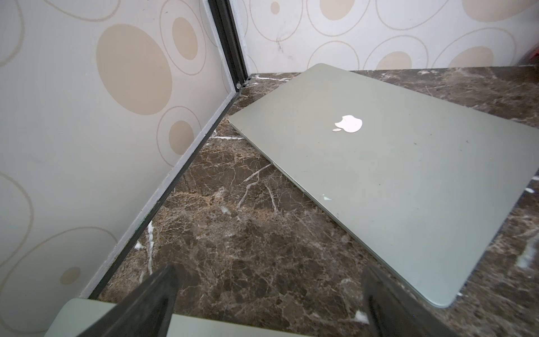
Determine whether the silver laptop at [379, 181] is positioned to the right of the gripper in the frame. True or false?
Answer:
true
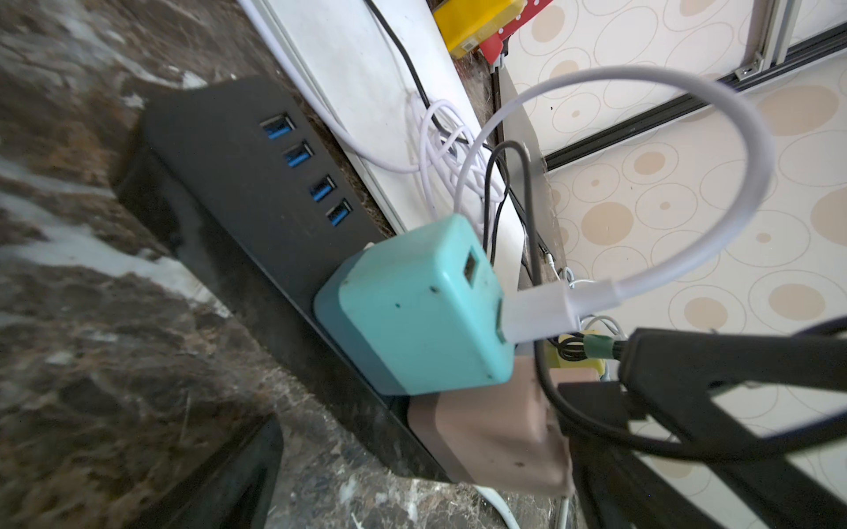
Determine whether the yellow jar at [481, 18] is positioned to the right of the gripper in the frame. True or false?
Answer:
true
